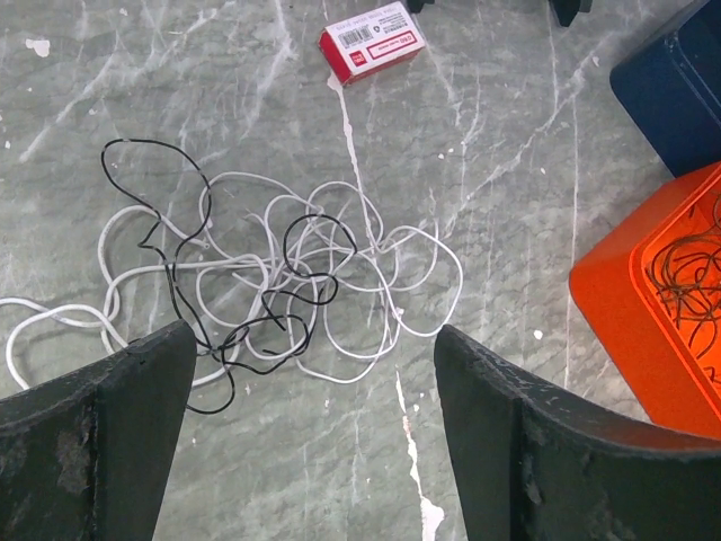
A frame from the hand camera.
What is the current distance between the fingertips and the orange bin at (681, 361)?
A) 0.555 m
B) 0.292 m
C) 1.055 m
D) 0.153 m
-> B
